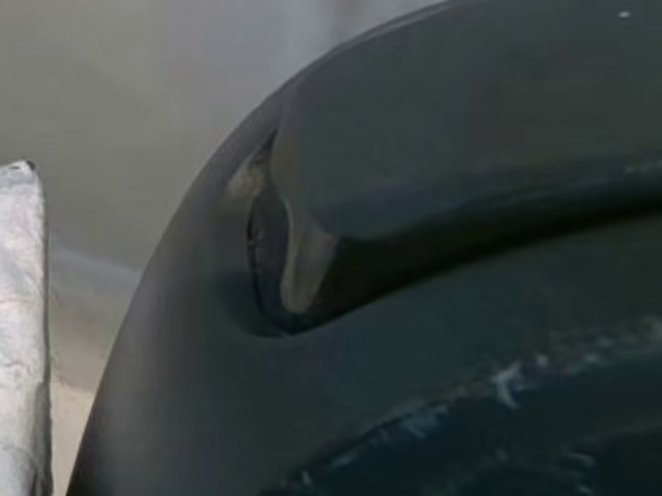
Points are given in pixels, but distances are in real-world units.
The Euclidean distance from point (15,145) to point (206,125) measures 5.6 cm.
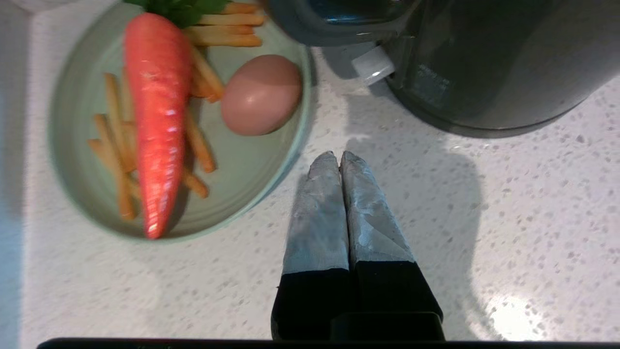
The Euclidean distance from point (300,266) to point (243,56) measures 21.1 cm.
